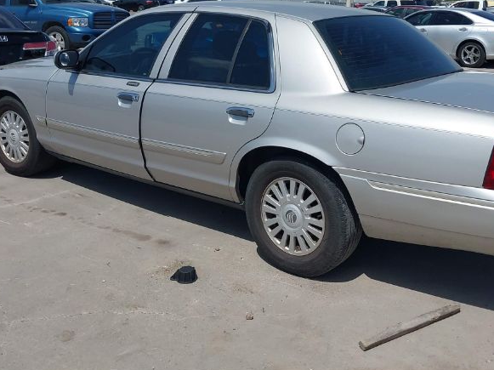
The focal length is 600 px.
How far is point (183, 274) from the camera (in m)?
3.749
